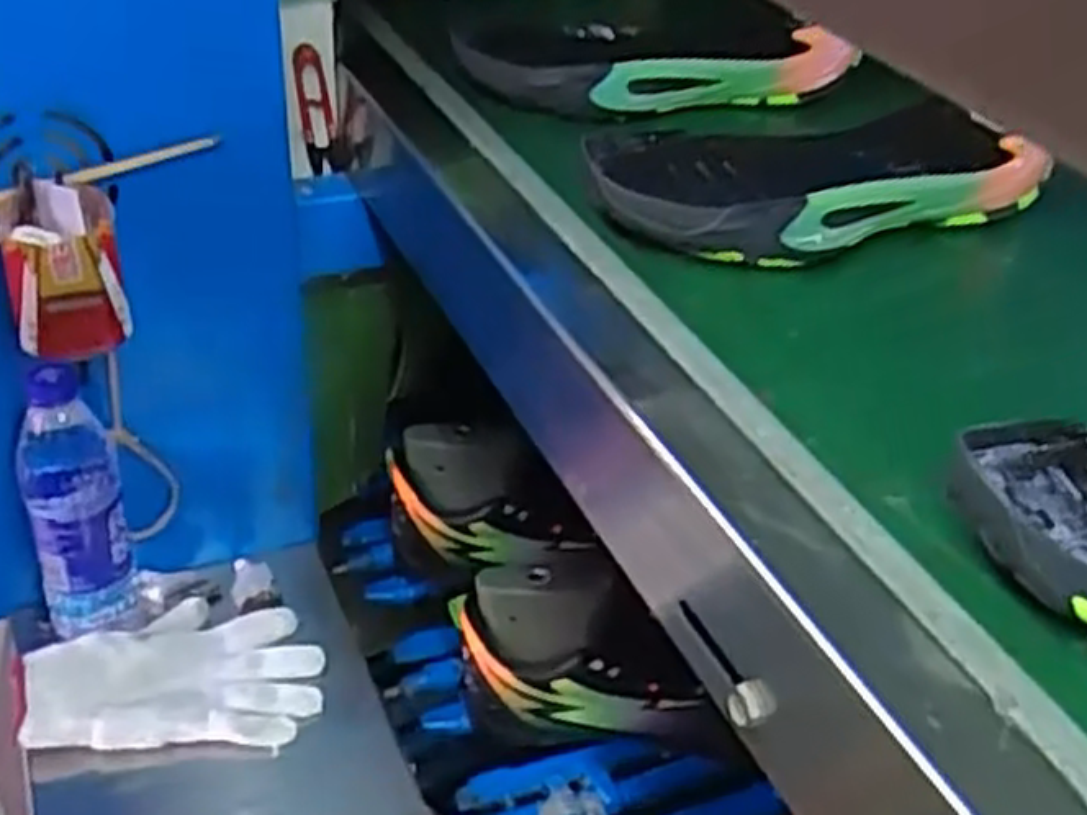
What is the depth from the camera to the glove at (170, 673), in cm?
82.9
